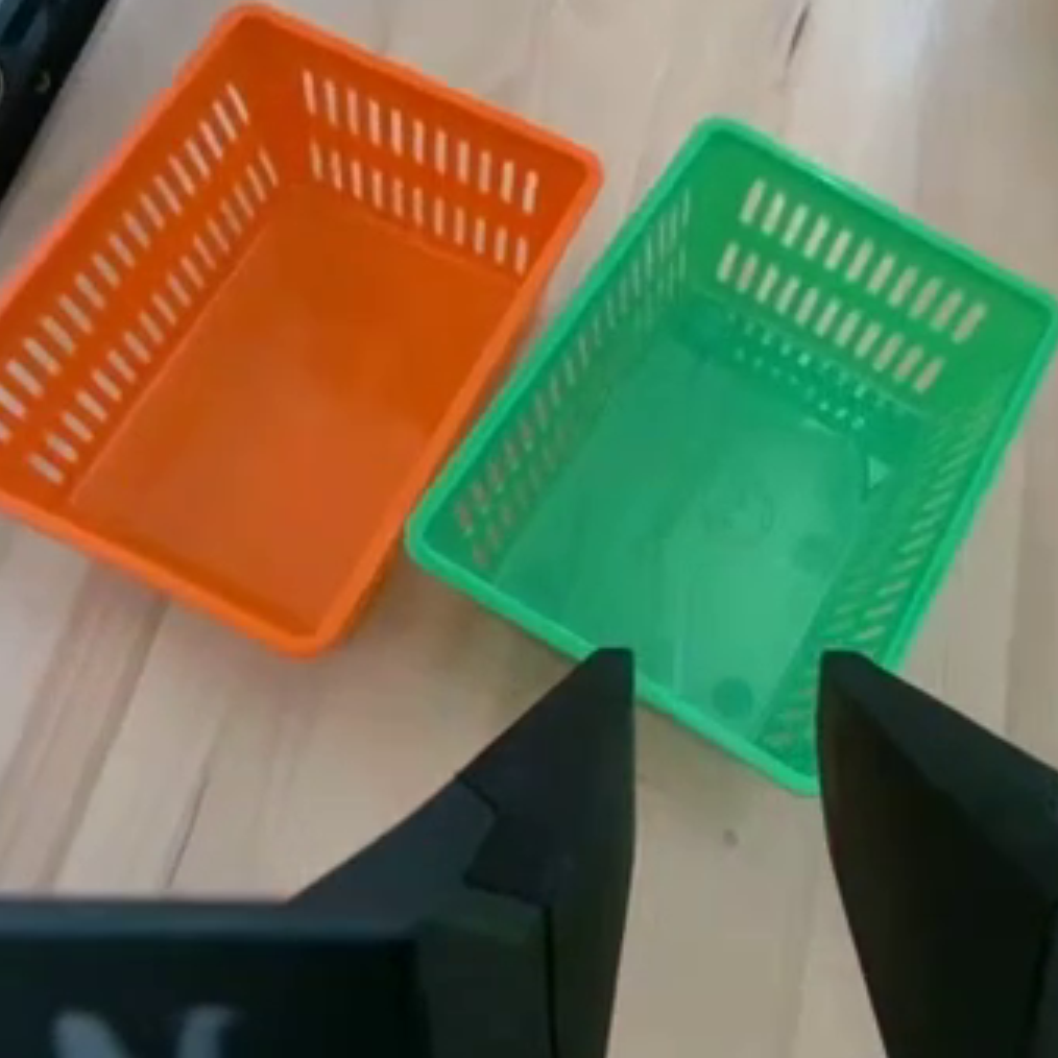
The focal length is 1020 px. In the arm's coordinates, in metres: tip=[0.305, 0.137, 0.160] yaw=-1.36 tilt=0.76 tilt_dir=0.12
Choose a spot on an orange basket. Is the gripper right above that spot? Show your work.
Orange basket: pixel (208, 389)
Where the gripper would land: (605, 872)
Gap right in the image ≈ -0.118 m
Gap up in the image ≈ 0.133 m
Image right, in the arm's axes = (cos(yaw), sin(yaw)) = (cos(-1.36), sin(-1.36)) = (0.209, -0.978)
Image up, in the arm's axes = (-sin(yaw), cos(yaw)) = (0.978, 0.209)
Move = gap right × image right + gap up × image up = -0.118 × (0.209, -0.978) + 0.133 × (0.978, 0.209) = (0.105, 0.143) m
Target = tip + move = (0.305, 0.137) + (0.105, 0.143) = (0.410, 0.280) m
Distance to move = √(0.105² + 0.143²) = 0.177 m
Lined up (within 0.02 m)? 0.177 ≥ 0.02, so no
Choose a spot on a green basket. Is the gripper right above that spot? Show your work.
Green basket: pixel (702, 499)
Where the gripper would land: (605, 872)
Gap right in the image ≈ 0.028 m
Gap up in the image ≈ 0.107 m
Image right, in the arm's axes = (cos(yaw), sin(yaw)) = (cos(-1.36), sin(-1.36)) = (0.209, -0.978)
Image up, in the arm's axes = (-sin(yaw), cos(yaw)) = (0.978, 0.209)
Move = gap right × image right + gap up × image up = 0.028 × (0.209, -0.978) + 0.107 × (0.978, 0.209) = (0.110, -0.005) m
Target = tip + move = (0.305, 0.137) + (0.110, -0.005) = (0.415, 0.132) m
Distance to move = √(0.110² + (-0.005)²) = 0.110 m
Lined up (within 0.02 m)? 0.110 ≥ 0.02, so no
